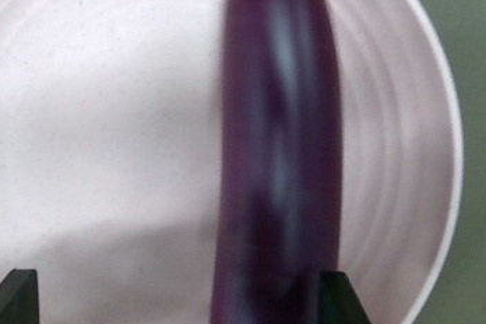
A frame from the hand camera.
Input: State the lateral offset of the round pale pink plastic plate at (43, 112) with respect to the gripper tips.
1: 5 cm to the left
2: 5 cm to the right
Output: 1
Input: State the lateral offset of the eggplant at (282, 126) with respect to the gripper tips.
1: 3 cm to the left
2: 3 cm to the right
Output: 2
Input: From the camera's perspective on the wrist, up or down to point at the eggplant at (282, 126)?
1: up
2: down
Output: 1
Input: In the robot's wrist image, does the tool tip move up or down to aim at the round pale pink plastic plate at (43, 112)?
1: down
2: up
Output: 2
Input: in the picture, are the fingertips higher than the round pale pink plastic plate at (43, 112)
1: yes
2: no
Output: 2
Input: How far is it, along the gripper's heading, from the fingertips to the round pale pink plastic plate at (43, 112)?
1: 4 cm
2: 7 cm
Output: 1
